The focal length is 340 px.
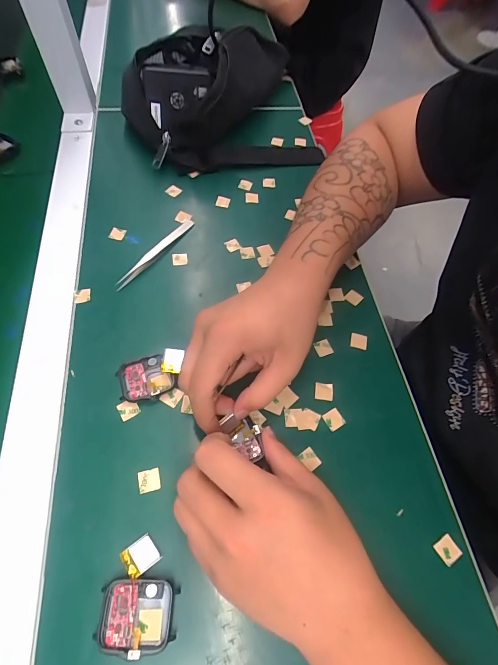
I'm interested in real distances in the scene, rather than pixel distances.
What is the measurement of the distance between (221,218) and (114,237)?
0.12 m

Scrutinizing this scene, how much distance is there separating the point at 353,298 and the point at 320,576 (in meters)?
0.25

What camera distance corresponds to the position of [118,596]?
0.21 metres

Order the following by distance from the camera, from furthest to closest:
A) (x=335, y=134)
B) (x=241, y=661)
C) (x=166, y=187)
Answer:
1. (x=335, y=134)
2. (x=166, y=187)
3. (x=241, y=661)

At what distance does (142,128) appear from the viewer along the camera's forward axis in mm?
419

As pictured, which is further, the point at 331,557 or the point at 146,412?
the point at 146,412

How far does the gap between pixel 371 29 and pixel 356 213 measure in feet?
3.10

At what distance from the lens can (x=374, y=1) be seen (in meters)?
0.85

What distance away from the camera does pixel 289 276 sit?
26.3cm

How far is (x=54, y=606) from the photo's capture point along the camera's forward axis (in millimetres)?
211

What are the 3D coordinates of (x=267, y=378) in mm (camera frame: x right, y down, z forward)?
(13, 33, 248)

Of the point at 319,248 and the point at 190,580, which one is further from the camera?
the point at 319,248

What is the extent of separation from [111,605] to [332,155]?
417mm

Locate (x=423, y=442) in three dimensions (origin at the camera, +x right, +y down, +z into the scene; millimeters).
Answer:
(146, 92, 283)

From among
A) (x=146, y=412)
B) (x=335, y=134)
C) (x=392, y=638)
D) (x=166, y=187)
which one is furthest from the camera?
(x=335, y=134)

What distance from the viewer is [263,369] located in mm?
256

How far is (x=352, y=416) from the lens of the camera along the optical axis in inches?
11.47

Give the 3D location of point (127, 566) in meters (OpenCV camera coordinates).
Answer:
(-0.078, 0.152, 0.220)

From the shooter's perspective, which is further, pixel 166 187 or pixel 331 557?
pixel 166 187

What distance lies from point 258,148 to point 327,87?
2.225 feet

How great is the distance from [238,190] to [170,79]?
0.14 metres

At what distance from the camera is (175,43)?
0.42 meters

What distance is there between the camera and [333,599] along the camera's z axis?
0.598 feet
